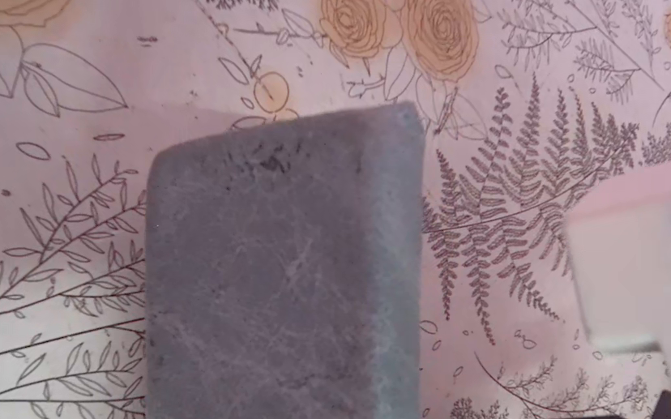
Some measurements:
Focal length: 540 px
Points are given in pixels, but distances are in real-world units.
Input: Please determine how far apart the spot at pixel 455,351 and the spot at pixel 5,367 are.
Output: Somewhere around 15.2 cm.
Input: How far off is the spot at pixel 651,89 from whoever took this picture?
Output: Around 29.7 cm.
Input: Please tell me the depth of the spot at pixel 455,351 as seen from the camera.
Output: Maybe 21.1 cm.
Input: What's the depth of the spot at pixel 647,67 in this frame?
Output: Depth: 29.6 cm.
Input: Which is closest to the camera between the spot at pixel 433,109 and the spot at pixel 5,367?
Output: The spot at pixel 5,367 is closer.
Input: Depth reading at the spot at pixel 70,217?
Output: About 14.4 cm from the camera.
